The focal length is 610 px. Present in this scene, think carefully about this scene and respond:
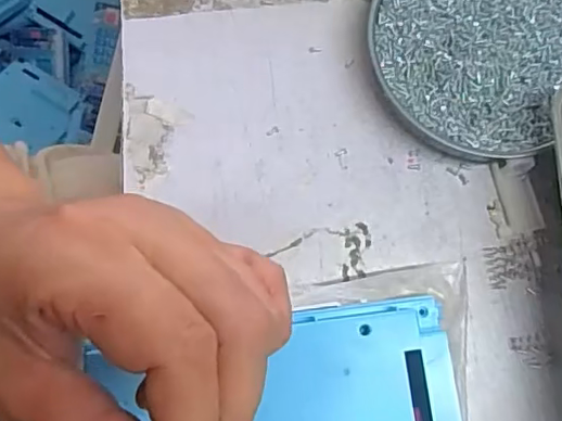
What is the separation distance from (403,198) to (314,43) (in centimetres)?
10.5

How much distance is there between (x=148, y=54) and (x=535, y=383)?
0.28m

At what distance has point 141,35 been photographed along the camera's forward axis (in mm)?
357

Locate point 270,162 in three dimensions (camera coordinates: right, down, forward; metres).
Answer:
(-0.006, -0.027, 0.343)

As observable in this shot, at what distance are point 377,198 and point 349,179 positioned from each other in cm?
1.8

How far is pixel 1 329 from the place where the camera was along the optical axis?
0.554 feet

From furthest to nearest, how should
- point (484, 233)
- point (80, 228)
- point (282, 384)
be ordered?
point (484, 233) > point (282, 384) > point (80, 228)

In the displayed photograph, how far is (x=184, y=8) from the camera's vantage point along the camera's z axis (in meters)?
0.36

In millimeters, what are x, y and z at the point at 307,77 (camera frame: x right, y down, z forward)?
(16, -78, 353)

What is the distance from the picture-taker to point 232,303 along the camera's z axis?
17.0cm

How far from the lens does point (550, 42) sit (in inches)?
13.43

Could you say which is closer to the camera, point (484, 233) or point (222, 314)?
point (222, 314)

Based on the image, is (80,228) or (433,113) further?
(433,113)

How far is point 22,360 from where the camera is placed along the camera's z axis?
0.571 ft

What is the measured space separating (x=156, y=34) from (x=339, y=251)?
0.16 meters

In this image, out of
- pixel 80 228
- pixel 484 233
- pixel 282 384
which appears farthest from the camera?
pixel 484 233

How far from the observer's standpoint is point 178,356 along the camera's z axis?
154mm

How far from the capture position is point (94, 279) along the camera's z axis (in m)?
0.16

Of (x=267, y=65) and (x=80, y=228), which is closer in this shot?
(x=80, y=228)

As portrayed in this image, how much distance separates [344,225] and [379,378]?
0.323 ft

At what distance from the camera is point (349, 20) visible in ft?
1.18

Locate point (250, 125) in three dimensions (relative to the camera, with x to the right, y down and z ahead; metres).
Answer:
(-0.017, -0.048, 0.345)

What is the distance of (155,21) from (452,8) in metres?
0.18
